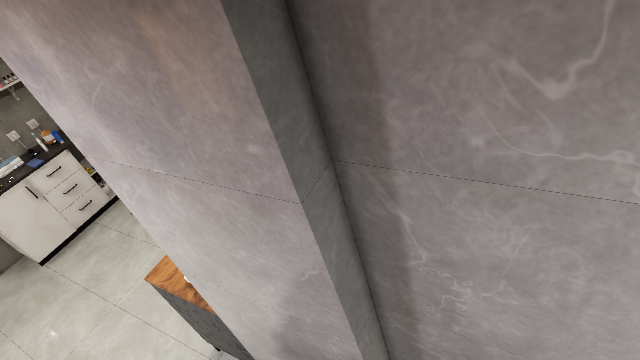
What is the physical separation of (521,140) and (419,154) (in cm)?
16.7

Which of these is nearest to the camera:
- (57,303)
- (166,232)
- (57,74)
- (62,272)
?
(57,74)

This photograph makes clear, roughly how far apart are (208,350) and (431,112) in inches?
99.72

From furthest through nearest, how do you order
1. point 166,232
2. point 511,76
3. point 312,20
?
point 166,232, point 312,20, point 511,76

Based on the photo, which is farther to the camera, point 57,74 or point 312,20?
point 57,74

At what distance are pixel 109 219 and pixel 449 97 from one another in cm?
430.7

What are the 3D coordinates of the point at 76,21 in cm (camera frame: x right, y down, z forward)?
(-43.4, -28.2, 65.2)

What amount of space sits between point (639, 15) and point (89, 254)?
4.29 metres

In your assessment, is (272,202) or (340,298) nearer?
(272,202)

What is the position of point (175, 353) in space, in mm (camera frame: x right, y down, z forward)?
(-1024, 1230, 2592)

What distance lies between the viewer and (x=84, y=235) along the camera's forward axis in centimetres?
390.9

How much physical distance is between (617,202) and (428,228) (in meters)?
0.33

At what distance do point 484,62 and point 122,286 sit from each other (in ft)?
11.54

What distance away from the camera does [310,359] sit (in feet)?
4.79

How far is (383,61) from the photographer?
570 millimetres

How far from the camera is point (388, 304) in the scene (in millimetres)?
1117

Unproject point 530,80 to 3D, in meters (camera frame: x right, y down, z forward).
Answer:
(0.280, -0.132, 0.486)

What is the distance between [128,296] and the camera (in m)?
3.10

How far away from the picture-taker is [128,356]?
266.8cm

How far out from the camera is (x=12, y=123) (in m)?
3.65

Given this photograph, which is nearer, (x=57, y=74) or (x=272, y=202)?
(x=272, y=202)

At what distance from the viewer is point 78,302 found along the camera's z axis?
3.20 m

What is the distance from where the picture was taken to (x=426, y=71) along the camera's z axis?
547 millimetres
